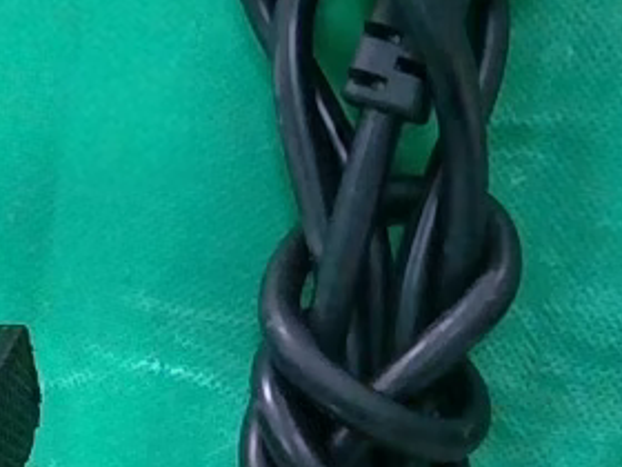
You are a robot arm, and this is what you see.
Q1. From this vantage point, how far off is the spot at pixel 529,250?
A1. Approximately 168 mm.

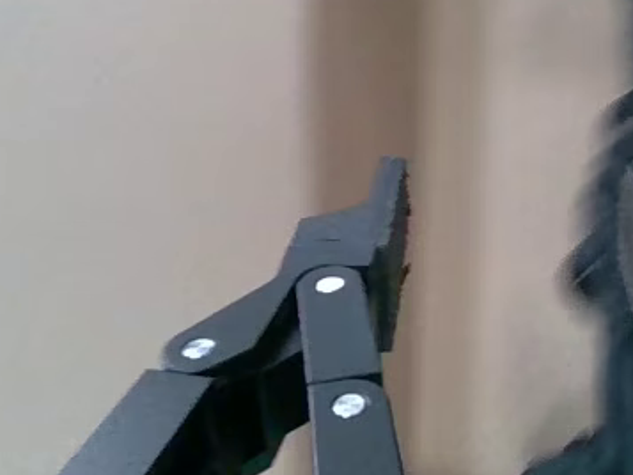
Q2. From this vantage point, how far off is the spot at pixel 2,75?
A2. Approximately 234 mm.

